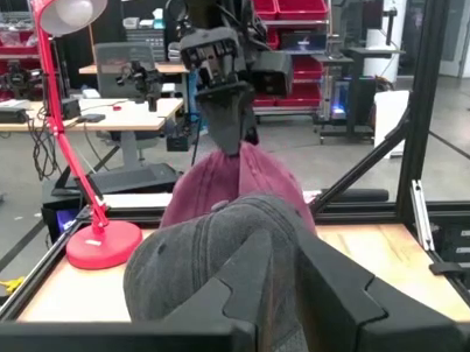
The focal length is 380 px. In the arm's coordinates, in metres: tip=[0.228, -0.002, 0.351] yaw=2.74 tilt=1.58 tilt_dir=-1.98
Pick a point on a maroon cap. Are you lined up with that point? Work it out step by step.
Maroon cap: pixel (225, 178)
Spot straight below the gripper: below the image
Offset right in the image ≈ -0.034 m
Offset up in the image ≈ 0.251 m
Image right, in the arm's axes = (cos(yaw), sin(yaw)) = (cos(2.74), sin(2.74)) = (-0.920, 0.391)
Image up, in the arm's axes = (-sin(yaw), cos(yaw)) = (-0.391, -0.920)
Move = offset right × image right + offset up × image up = -0.034 × (-0.920, 0.391) + 0.251 × (-0.391, -0.920) = (-0.067, -0.244) m
Target = tip + move = (0.228, -0.002) + (-0.067, -0.244) = (0.161, -0.246) m
Length of the move = √((-0.067)² + (-0.244)²) = 0.253 m
Lined up (within 0.02 m)? 0.253 ≥ 0.02, so no
